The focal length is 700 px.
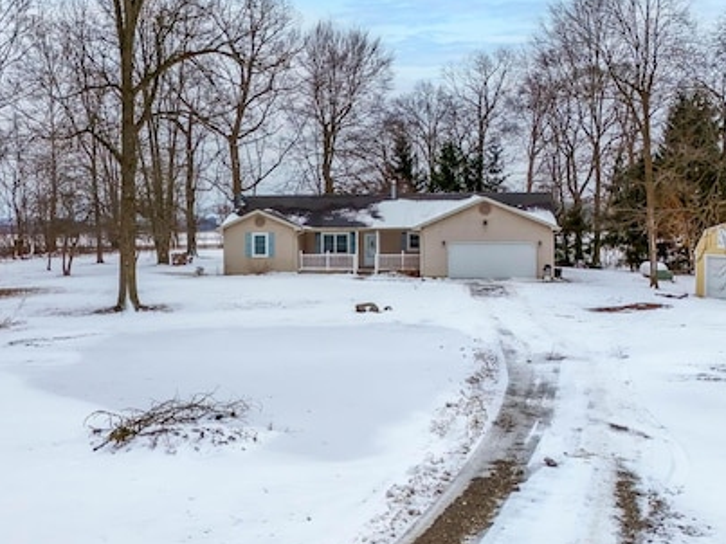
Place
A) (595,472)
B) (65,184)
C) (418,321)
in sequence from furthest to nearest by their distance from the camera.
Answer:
(65,184)
(418,321)
(595,472)

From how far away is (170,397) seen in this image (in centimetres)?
825

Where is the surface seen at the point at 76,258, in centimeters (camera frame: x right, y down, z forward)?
(-1895, -96, 4652)

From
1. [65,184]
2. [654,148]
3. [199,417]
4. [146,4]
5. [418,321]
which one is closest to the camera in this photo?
[199,417]

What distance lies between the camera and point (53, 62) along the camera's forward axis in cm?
3337

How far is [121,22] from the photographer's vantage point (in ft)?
60.2

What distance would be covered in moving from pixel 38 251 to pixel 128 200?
115ft

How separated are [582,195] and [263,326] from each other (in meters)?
30.3

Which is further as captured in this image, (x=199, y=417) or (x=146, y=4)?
(x=146, y=4)

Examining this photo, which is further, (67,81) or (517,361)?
(67,81)

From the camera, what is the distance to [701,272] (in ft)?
76.0

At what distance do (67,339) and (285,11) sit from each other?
28.4m

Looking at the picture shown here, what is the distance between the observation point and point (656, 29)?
24.7 metres

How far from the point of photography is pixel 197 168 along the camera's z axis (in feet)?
138

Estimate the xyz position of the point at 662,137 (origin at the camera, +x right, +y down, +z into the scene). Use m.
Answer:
(13.12, -5.90, 30.09)

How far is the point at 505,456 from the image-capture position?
644cm

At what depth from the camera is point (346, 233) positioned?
32467 millimetres

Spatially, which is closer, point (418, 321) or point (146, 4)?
point (418, 321)

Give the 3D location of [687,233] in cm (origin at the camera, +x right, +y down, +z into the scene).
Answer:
(1349, -164, 2880)

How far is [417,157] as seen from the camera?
45367mm

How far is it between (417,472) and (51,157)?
3612 centimetres

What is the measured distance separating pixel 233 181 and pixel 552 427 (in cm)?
3370

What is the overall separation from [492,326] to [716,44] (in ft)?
42.7
